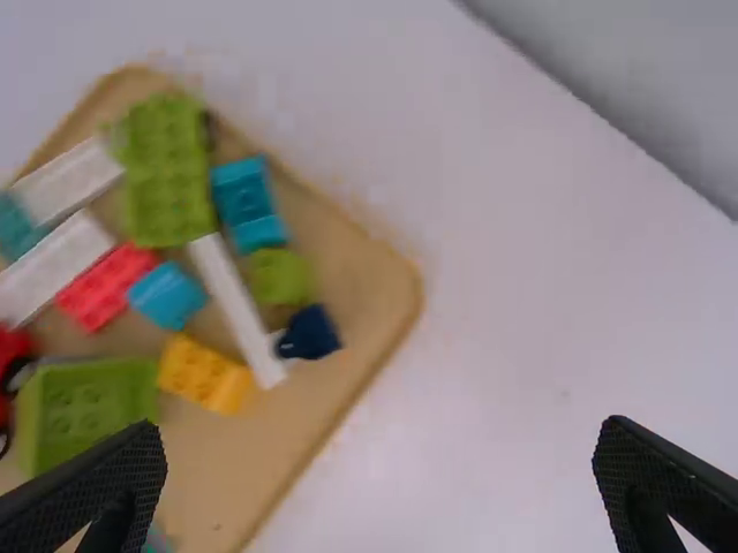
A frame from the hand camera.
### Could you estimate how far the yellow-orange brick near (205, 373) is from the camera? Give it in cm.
Along the camera's viewing axis, the yellow-orange brick near (205, 373) is 28.1 cm out.

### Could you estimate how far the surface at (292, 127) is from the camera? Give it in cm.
Along the camera's viewing axis, the surface at (292, 127) is 31.4 cm out.

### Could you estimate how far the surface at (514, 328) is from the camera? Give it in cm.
Along the camera's viewing axis, the surface at (514, 328) is 31.7 cm out.

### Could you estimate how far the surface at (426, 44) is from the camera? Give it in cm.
Along the camera's viewing axis, the surface at (426, 44) is 32.6 cm out.

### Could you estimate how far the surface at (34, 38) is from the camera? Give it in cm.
Along the camera's viewing axis, the surface at (34, 38) is 30.6 cm out.

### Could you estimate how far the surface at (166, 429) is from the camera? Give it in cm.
Along the camera's viewing axis, the surface at (166, 429) is 29.6 cm out.

